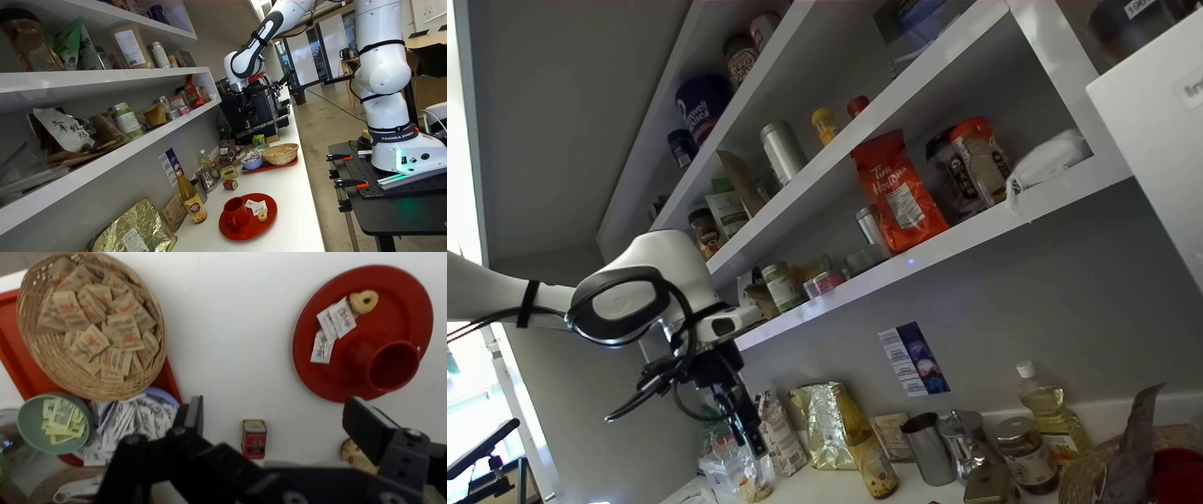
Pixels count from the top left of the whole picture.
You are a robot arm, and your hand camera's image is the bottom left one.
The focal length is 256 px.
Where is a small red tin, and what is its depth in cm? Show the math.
Pixel: (254, 439)
Endpoints: (242, 438), (266, 440)
Size in pixels = √((266 - 242)² + (440 - 438)²) = 24 px
Actual size ≈ 4.9 cm
Distance from the camera = focal length × actual size / size in pixels = 256 × 4.9 / 24 = 52.3 cm
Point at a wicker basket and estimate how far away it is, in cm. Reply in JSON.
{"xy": [94, 392], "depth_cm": 41.7}
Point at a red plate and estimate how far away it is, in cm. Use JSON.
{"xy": [324, 381], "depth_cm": 50.7}
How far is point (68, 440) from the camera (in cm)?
49.7
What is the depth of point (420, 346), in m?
0.496
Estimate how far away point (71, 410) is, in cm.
47.3
